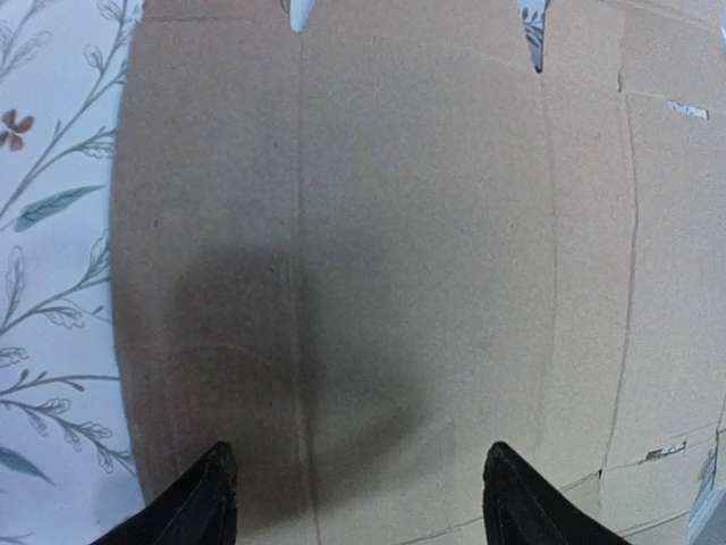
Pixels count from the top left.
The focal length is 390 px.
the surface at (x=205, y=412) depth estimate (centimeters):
9
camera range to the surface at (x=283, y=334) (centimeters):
10
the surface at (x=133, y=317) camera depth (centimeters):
9
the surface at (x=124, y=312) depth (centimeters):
9
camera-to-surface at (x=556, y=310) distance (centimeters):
13
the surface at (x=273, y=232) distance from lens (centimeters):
10
